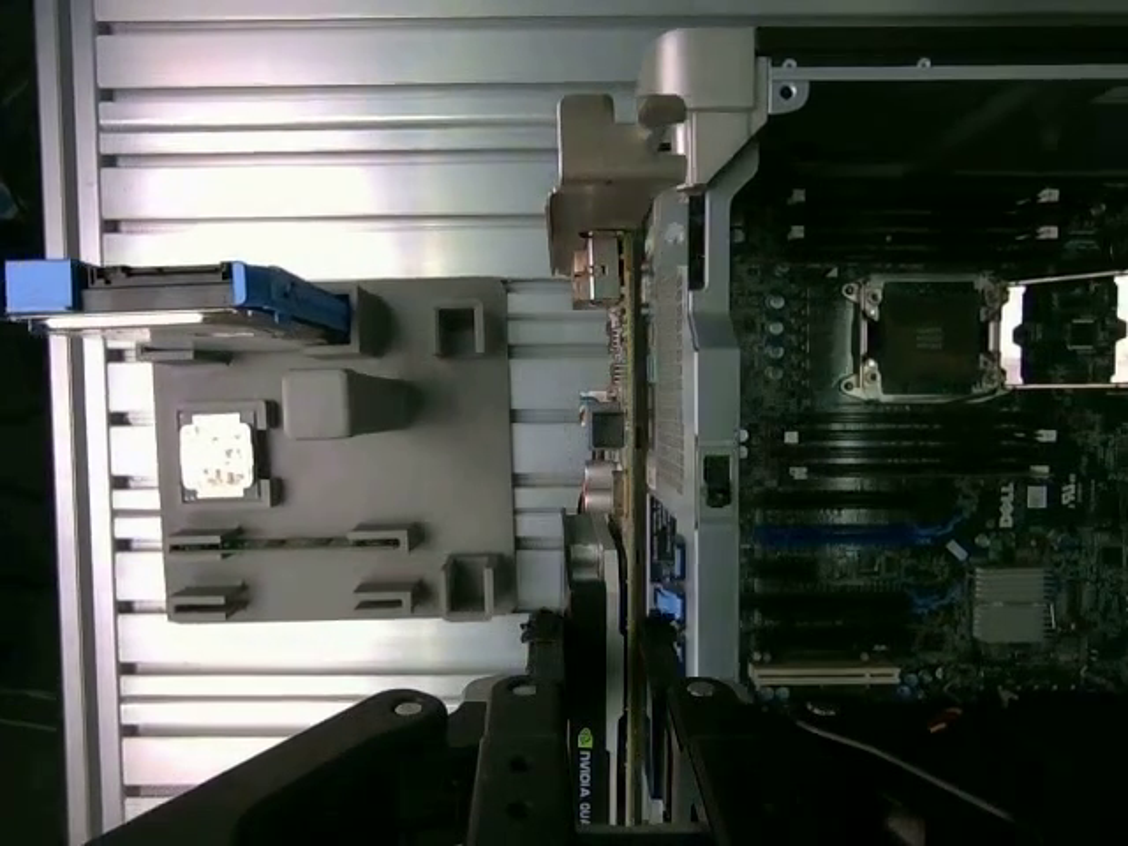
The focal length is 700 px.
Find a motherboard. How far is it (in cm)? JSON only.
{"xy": [929, 325], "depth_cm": 40.4}
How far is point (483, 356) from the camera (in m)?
0.423
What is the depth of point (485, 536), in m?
0.429
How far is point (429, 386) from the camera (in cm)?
42.4
